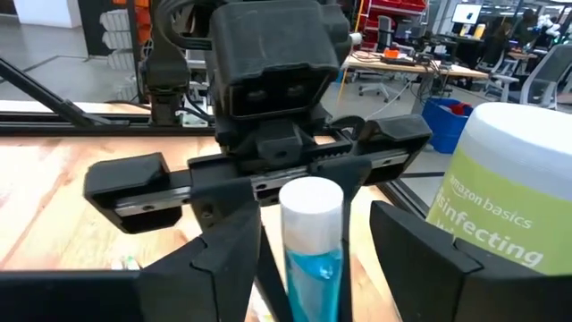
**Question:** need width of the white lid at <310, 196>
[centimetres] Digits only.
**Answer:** 2.1

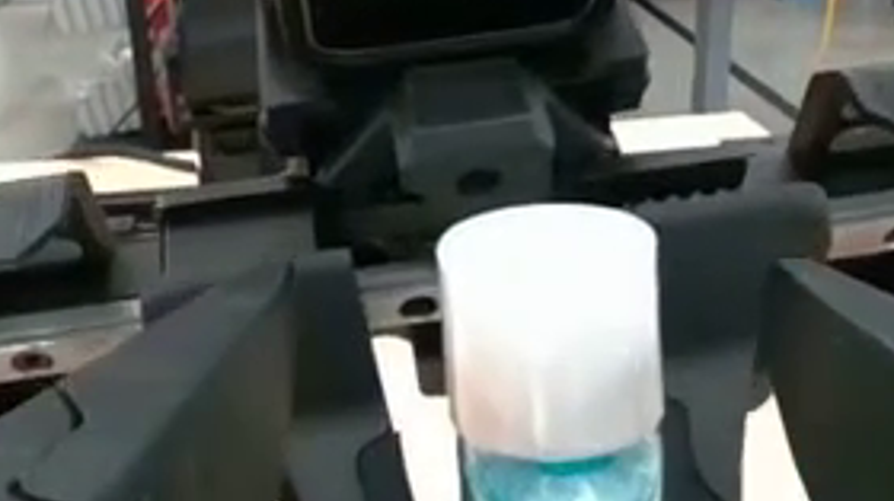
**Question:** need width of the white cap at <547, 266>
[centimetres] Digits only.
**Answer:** 2.1

